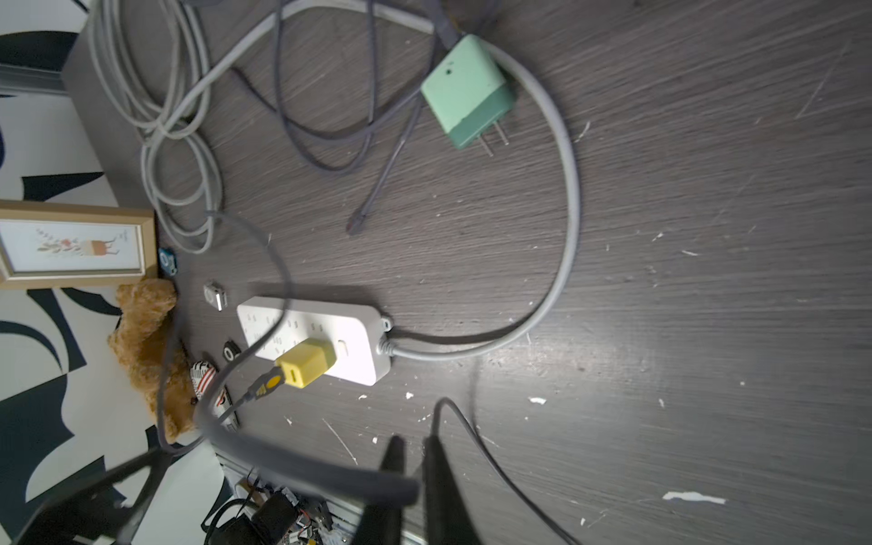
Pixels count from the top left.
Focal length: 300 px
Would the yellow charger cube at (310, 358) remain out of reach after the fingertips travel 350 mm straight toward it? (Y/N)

N.

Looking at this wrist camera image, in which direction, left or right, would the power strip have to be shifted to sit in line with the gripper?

right

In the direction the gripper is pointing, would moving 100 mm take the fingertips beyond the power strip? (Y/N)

N.

